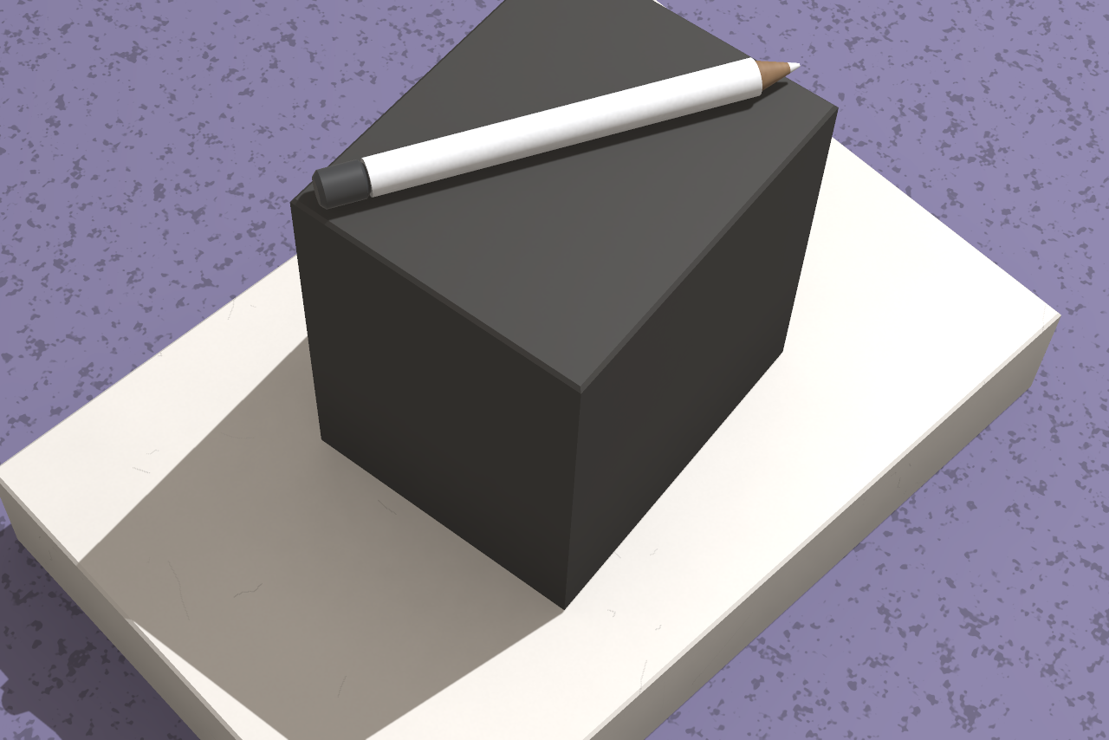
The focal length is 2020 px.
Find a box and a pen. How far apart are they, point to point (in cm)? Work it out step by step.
Box: at (559, 286), depth ≈ 37.8 cm
Pen: at (544, 131), depth ≈ 38.9 cm
Offset in the image plane ≈ 3.0 cm
Depth offset = 38.9 − 37.8 = 1.1 cm
Total distance = √(offset in the image plane² + depth offset²) = √(3.0² + 1.1²) = 3.2 cm
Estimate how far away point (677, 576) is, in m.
0.448
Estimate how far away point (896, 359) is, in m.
0.480
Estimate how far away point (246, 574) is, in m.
0.445
